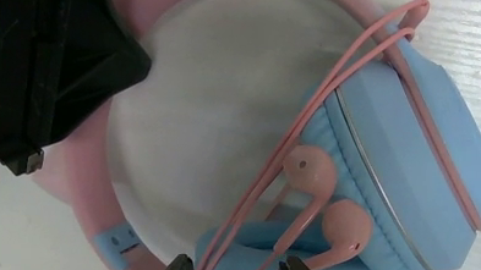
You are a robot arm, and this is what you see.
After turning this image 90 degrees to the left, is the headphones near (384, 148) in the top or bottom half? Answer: top
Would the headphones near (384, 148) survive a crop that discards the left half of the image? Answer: yes
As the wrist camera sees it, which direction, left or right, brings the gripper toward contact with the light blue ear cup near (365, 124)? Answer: right
